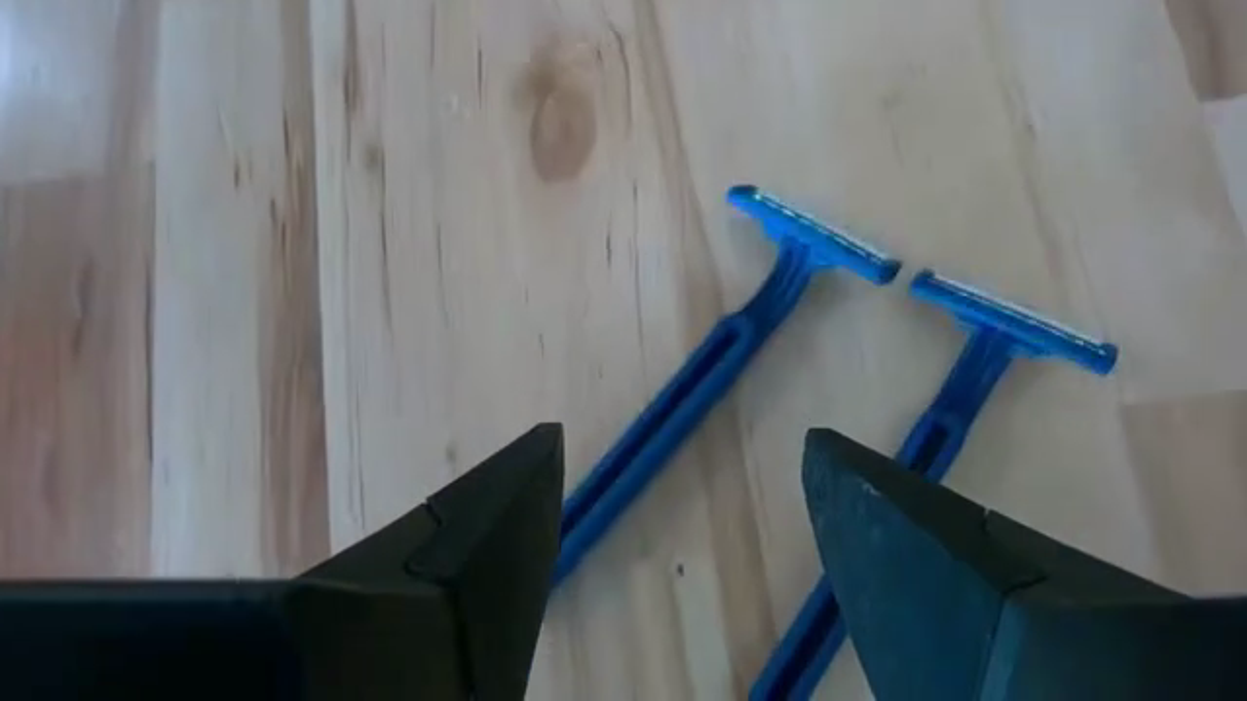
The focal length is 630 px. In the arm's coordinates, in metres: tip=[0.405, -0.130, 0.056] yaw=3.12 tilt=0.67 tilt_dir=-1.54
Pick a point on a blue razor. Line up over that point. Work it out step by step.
Blue razor: pixel (1010, 332)
Where the gripper would land: (680, 489)
Error right in the image ≈ 0.069 m
Error up in the image ≈ 0.030 m
Image right, in the arm's axes = (cos(yaw), sin(yaw)) = (cos(3.12), sin(3.12)) = (-1.000, 0.022)
Image up, in the arm's axes = (-sin(yaw), cos(yaw)) = (-0.022, -1.000)
Move = error right × image right + error up × image up = 0.069 × (-1.000, 0.022) + 0.030 × (-0.022, -1.000) = (-0.070, -0.028) m
Target = tip + move = (0.405, -0.130) + (-0.070, -0.028) = (0.335, -0.158) m
Distance to move = √((-0.070)² + (-0.028)²) = 0.075 m
Lined up before the move (within 0.02 m)? 0.075 ≥ 0.02, so no
